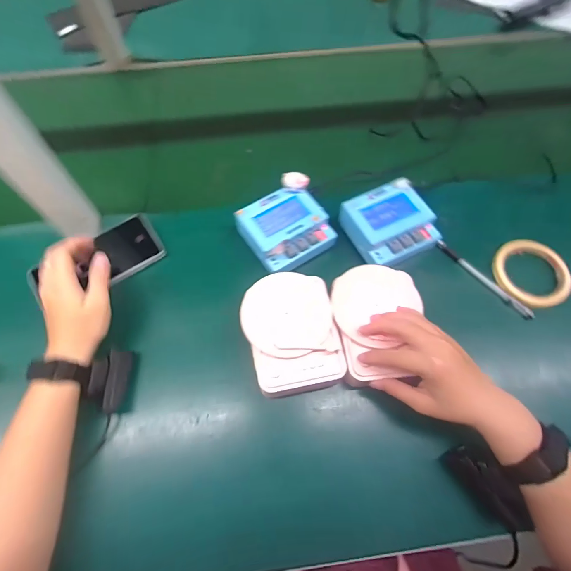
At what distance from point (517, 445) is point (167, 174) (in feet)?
2.127

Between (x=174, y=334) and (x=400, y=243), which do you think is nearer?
(x=400, y=243)

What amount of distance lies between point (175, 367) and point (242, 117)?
1.482 feet

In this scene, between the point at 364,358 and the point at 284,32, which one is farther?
the point at 284,32

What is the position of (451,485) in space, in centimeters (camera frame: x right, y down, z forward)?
(18.1, 21.8, 35.7)

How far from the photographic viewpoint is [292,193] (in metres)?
0.448

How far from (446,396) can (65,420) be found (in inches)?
14.82

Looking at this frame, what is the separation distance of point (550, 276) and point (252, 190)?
0.491 m

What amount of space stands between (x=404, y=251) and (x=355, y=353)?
6.34 inches

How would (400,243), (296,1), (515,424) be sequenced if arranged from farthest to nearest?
(296,1)
(400,243)
(515,424)

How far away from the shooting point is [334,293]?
383 millimetres

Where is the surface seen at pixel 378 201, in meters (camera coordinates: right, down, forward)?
(0.126, -0.114, 0.443)

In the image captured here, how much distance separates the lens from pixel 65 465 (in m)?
0.330

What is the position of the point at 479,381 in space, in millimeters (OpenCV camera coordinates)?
(181, 89, 303)

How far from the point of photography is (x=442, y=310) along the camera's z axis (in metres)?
0.443

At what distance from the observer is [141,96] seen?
793 mm

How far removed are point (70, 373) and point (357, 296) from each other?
0.319 metres

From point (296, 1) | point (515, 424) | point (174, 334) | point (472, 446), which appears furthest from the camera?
point (296, 1)

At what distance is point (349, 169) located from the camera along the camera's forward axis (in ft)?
1.789

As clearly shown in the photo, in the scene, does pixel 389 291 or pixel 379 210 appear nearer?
pixel 389 291

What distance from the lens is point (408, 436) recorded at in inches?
15.47

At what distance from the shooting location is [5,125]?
32.5 cm

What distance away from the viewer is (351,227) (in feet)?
1.465
